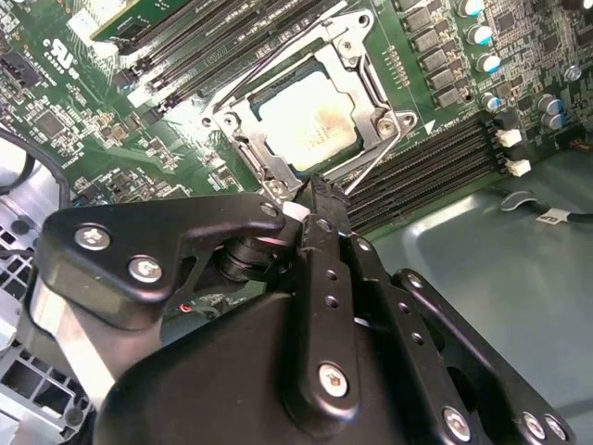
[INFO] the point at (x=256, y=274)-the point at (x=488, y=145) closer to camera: point at (x=256, y=274)
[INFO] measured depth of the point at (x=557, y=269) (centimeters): 16.3
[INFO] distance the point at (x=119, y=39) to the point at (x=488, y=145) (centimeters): 19.3
